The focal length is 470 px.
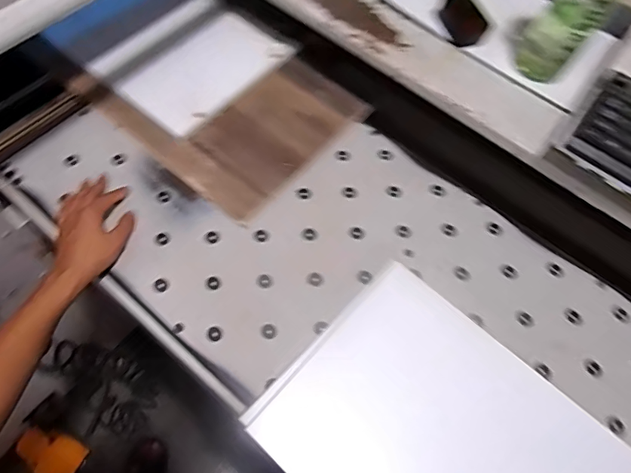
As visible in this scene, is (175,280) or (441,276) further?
(441,276)

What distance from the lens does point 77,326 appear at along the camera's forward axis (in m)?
1.206

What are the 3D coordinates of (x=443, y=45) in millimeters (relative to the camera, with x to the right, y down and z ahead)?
(187, -285, 728)

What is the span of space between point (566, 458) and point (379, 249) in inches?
12.89

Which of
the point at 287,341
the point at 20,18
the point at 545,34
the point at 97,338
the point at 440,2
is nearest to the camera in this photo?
the point at 20,18

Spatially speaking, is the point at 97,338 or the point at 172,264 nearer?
the point at 172,264

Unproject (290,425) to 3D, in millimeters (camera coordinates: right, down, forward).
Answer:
(-33, 228, 563)

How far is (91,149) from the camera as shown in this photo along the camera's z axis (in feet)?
2.257

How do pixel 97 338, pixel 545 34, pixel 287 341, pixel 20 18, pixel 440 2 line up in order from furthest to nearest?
1. pixel 97 338
2. pixel 440 2
3. pixel 545 34
4. pixel 287 341
5. pixel 20 18

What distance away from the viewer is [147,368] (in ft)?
4.554

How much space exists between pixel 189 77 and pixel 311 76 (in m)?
0.211

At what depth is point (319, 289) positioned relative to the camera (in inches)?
25.59

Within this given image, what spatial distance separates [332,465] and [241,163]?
436 mm

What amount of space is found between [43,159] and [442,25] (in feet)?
2.114

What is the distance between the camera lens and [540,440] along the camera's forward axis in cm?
58.6

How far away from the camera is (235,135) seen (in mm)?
731

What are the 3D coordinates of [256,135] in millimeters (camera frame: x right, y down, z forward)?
(-97, -161, 738)

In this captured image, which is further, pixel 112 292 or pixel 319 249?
pixel 319 249

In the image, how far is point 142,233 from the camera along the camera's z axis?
0.636 m

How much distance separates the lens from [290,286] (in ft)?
2.121

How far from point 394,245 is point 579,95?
1.096 ft

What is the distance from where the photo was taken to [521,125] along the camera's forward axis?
674 mm

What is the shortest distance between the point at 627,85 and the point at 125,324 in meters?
1.291
